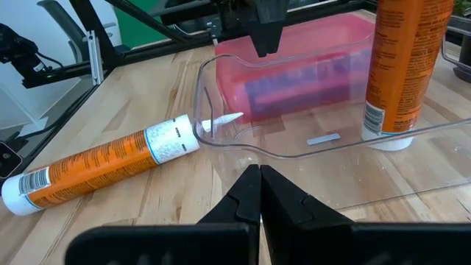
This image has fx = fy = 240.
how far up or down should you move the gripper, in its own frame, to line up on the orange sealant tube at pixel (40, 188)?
3.5 in down
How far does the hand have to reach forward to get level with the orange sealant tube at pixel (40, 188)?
~4.8 in
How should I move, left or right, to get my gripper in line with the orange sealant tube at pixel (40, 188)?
left
